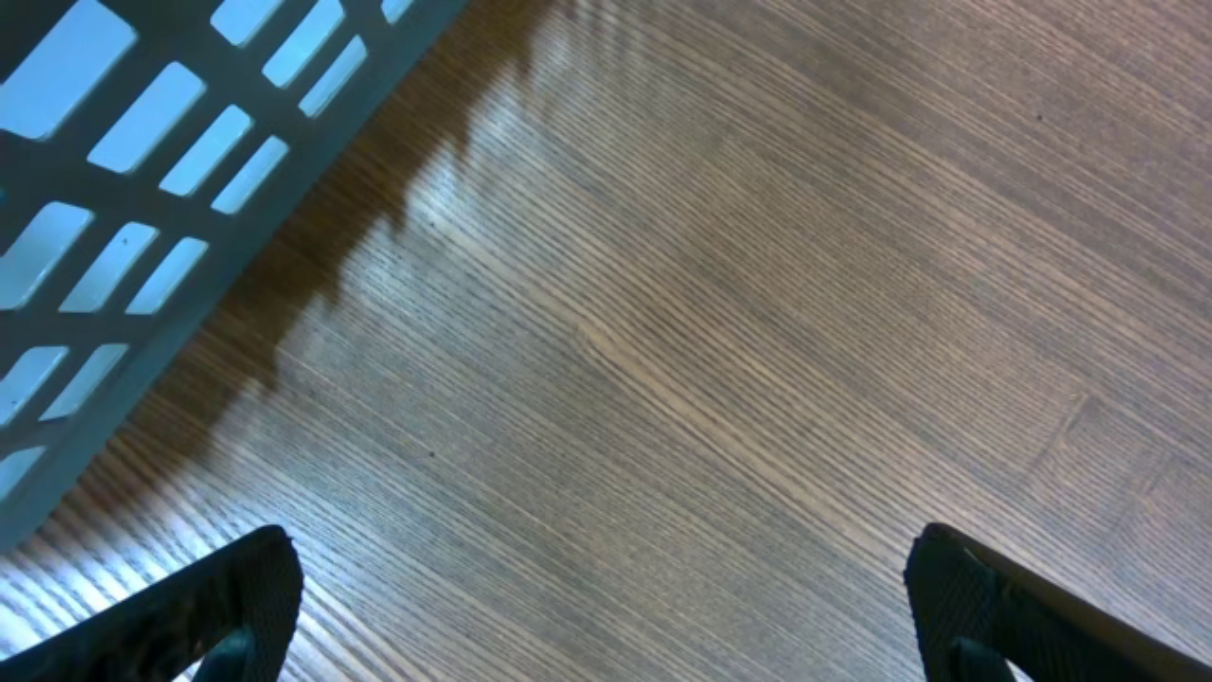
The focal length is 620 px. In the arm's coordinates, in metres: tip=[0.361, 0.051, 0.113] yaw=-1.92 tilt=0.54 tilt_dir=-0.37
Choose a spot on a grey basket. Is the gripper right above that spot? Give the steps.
Grey basket: pixel (186, 105)
Going straight down, the gripper lands at: (602, 467)
Error right in the picture ≈ -0.096 m
Error up in the picture ≈ 0.091 m
Picture right, in the arm's axes = (cos(yaw), sin(yaw)) = (cos(-1.92), sin(-1.92)) = (-0.342, -0.940)
Picture up, in the arm's axes = (-sin(yaw), cos(yaw)) = (0.940, -0.342)
Move = error right * picture right + error up * picture up = -0.096 * (-0.342, -0.940) + 0.091 * (0.940, -0.342) = (0.118, 0.059) m
New position = tip + move = (0.361, 0.051) + (0.118, 0.059) = (0.479, 0.110) m
Length of the move = sqrt(0.118^2 + 0.059^2) = 0.132 m
Lined up (within 0.02 m)? 0.132 >= 0.02, so no
